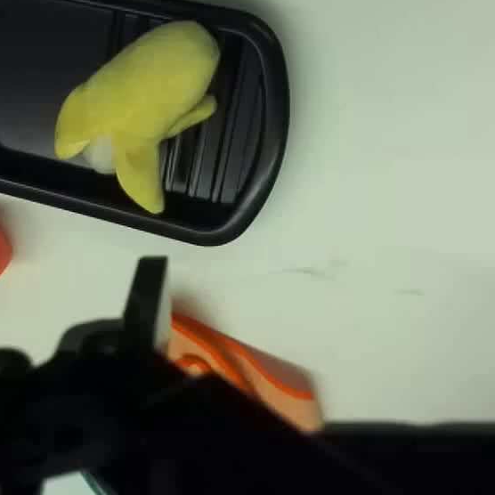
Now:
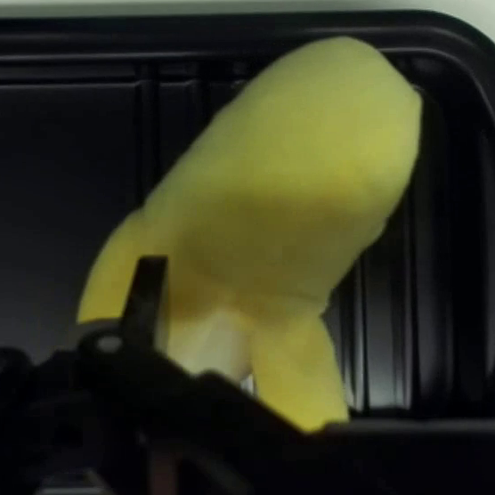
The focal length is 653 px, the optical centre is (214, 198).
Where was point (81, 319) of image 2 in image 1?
[58, 122]
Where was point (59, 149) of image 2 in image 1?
[74, 36]
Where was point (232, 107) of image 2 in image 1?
[131, 46]
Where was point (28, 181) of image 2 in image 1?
[57, 48]
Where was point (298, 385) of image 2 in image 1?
[132, 172]
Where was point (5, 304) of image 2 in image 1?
[40, 105]
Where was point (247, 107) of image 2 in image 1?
[133, 49]
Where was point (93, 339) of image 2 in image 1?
on the gripper
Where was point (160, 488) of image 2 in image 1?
on the gripper
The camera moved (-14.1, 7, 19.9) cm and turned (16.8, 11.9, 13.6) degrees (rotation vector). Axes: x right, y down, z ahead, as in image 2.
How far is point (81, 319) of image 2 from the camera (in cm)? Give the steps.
In image 1: (58, 122)
Lens distortion: small
Without the rotation = (58, 122) rotated by (-16.8, -11.9, -13.6) degrees = (-91, 376)
Parallax in x = -91 - 81 = -172 px
Pixels from centre = -91 - 214 = -305 px
Depth = (focal length × move right - pixels from centre × move ahead) / parallax = (653 × (-14.1) - (-305) × 19.9) / (-172) = (-9207.3 - (-6069.5)) / (-172) = -3137.8 / (-172) = 18.2 cm
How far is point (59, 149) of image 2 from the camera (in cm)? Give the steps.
In image 1: (74, 36)
Lens distortion: small
Without the rotation = (74, 36) rotated by (-16.8, -11.9, -13.6) degrees = (-85, 281)
Parallax in x = -85 - 59 = -144 px
Pixels from centre = -85 - 214 = -299 px
Depth = (focal length × move right - pixels from centre × move ahead) / parallax = (653 × (-14.1) - (-299) × 19.9) / (-144) = (-9207.3 - (-5950.1)) / (-144) = -3257.2 / (-144) = 22.6 cm
